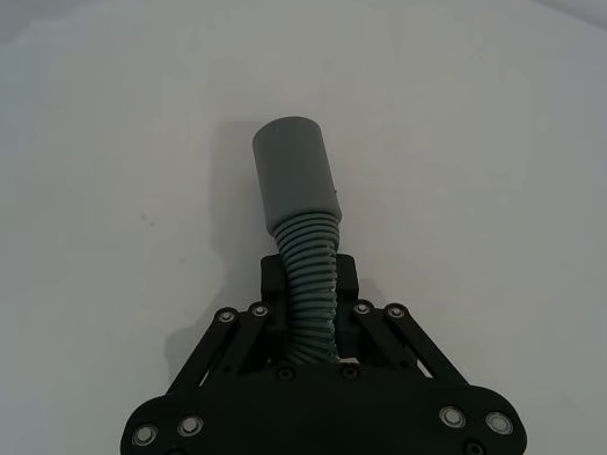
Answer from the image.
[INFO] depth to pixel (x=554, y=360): 6.6 inches
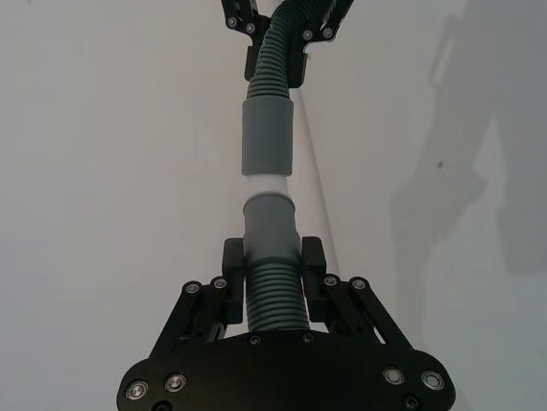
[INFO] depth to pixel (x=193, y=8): 19.4 inches
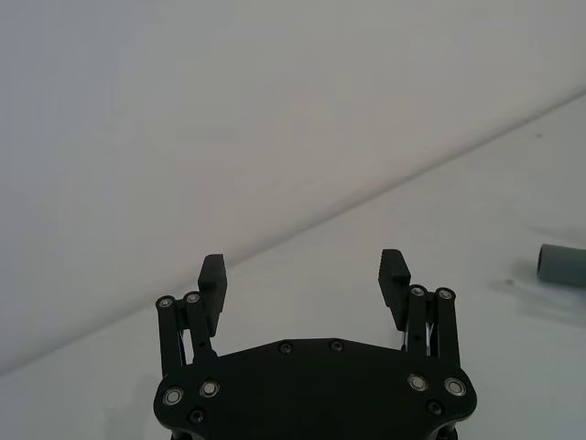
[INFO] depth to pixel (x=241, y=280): 12.3 inches
